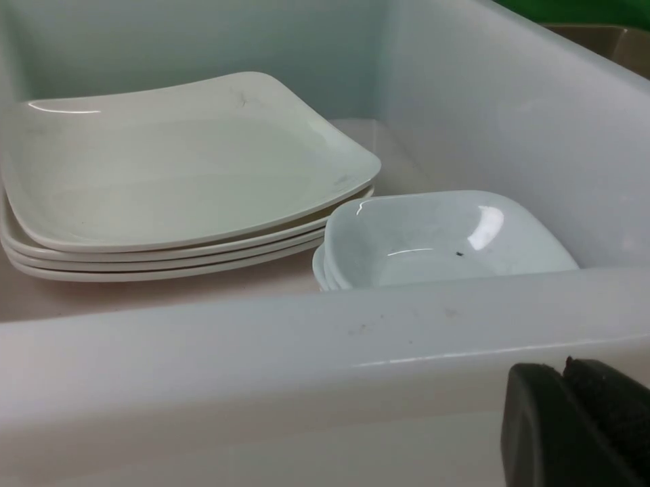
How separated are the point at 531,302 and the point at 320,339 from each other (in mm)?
54

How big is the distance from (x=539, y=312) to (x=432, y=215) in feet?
0.73

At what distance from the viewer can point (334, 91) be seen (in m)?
0.61

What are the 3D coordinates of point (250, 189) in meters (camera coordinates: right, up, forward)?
(-0.053, 0.038, 0.437)

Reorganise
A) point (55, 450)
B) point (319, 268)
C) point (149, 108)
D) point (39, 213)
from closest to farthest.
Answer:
1. point (55, 450)
2. point (319, 268)
3. point (39, 213)
4. point (149, 108)

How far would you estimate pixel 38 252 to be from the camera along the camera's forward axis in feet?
1.09

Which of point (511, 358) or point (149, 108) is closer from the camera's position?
point (511, 358)

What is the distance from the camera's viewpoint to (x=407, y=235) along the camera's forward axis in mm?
362

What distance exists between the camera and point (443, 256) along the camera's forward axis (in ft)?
1.17

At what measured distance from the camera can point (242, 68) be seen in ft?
1.91

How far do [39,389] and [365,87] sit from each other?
0.53 metres

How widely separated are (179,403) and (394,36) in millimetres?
503

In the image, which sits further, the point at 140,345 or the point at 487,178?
the point at 487,178

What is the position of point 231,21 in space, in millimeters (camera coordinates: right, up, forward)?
(-84, 199, 555)

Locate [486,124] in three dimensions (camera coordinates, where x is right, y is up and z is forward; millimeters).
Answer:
(111, 82, 422)

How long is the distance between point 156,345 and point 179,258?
0.23 metres

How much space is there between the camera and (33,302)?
0.36m

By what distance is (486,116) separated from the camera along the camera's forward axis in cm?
42.1

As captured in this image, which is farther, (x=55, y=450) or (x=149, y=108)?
(x=149, y=108)

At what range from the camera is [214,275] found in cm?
38.7

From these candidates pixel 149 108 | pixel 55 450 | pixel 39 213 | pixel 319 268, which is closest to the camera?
pixel 55 450

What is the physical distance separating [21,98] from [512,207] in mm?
429

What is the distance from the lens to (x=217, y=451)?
0.14m
